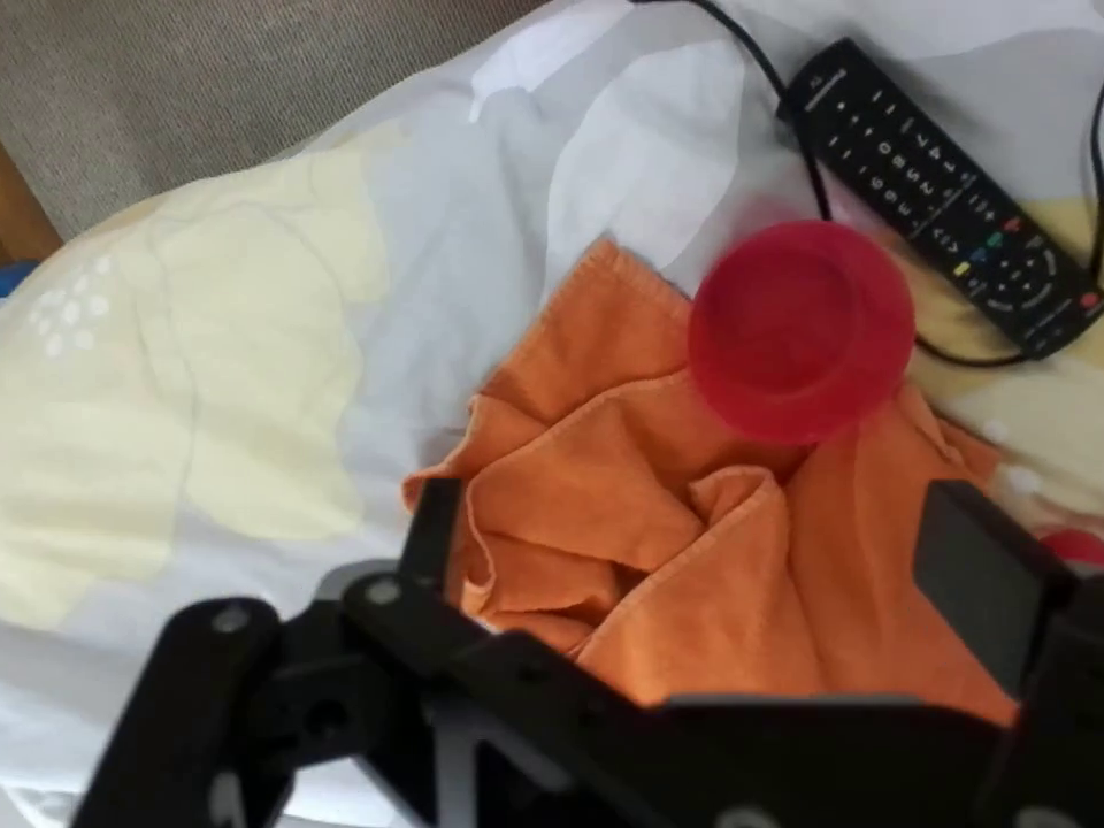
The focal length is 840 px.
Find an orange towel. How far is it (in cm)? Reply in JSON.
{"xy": [638, 483], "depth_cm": 49.5}
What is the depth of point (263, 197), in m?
0.510
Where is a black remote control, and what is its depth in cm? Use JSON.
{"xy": [944, 196], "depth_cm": 44.4}
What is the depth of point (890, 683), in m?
0.469
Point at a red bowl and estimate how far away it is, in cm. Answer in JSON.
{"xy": [798, 332], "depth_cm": 48.6}
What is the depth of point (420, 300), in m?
0.486
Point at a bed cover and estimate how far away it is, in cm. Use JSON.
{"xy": [247, 378], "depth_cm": 50.2}
